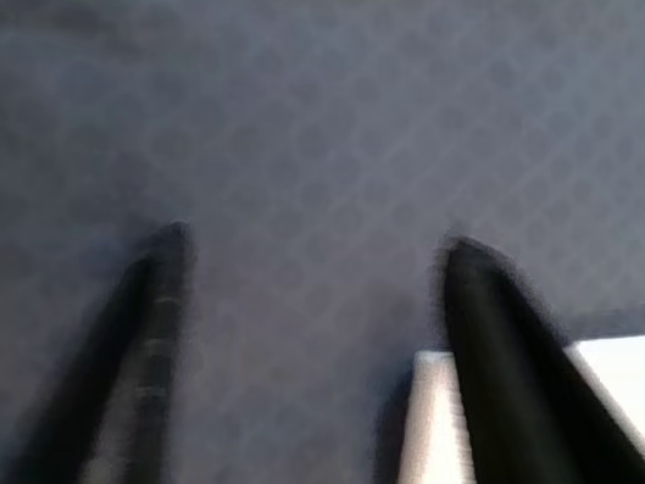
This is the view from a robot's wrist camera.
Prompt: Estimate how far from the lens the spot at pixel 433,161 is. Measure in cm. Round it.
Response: 17 centimeters

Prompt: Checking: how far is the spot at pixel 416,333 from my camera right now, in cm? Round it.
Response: 17 centimeters

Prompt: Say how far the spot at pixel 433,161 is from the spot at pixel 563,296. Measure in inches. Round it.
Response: 2 inches

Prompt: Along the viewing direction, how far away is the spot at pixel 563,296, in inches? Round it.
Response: 8 inches

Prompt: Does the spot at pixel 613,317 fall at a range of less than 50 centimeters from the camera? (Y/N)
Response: Y

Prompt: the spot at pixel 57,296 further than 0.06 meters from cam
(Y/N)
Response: Y

